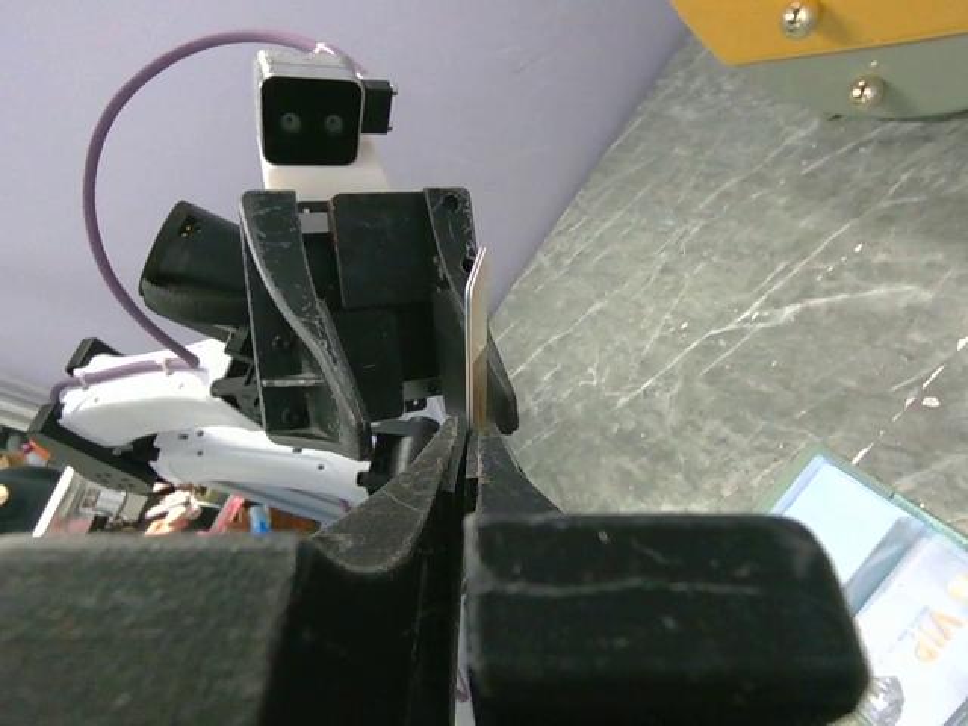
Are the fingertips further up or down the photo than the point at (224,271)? The fingertips are further down in the photo.
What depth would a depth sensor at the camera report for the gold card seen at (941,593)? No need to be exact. Roughly 29 cm.
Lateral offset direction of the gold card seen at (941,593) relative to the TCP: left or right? Right, I think.
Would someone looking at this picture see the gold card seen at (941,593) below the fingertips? Yes.
